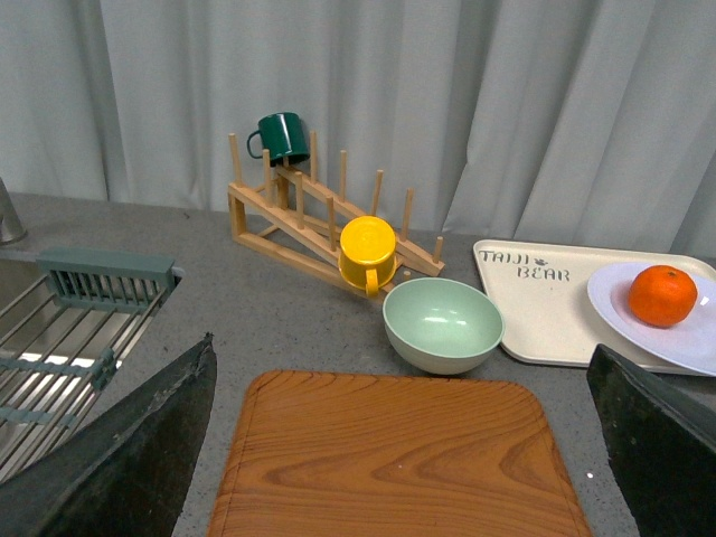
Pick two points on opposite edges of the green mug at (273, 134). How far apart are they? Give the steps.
Physical size ≈ 7.1 cm
Edge pixels: (268, 115), (281, 161)
Apparent size = sqrt((281 - 268)^2 + (161 - 115)^2) = 48 px
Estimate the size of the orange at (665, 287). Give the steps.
Physical size ≈ 7.8 cm
Edge pixels: (648, 323), (675, 268)
Apparent size = sqrt((675 - 648)^2 + (323 - 268)^2) = 61 px
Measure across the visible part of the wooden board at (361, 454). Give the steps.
Physical size ≈ 30.3 cm
Edge pixels: (229, 454), (559, 454)
Apparent size = 559 - 229 = 330 px
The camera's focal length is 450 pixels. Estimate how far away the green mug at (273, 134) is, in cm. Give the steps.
Depth = focal length * physical size / apparent size = 450 * 7.1 / 48 = 66.6 cm
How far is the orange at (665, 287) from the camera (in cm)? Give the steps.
Depth = focal length * physical size / apparent size = 450 * 7.8 / 61 = 57.5 cm
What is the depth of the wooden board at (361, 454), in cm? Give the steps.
Depth = focal length * physical size / apparent size = 450 * 30.3 / 330 = 41.3 cm
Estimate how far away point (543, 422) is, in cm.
44.4
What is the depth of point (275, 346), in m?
0.521
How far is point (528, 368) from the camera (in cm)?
52.0
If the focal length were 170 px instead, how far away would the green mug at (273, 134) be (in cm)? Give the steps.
Depth = focal length * physical size / apparent size = 170 * 7.1 / 48 = 25.1 cm
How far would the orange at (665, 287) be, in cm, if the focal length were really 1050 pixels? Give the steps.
Depth = focal length * physical size / apparent size = 1050 * 7.8 / 61 = 134.3 cm
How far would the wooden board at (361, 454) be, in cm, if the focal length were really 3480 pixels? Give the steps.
Depth = focal length * physical size / apparent size = 3480 * 30.3 / 330 = 319.5 cm
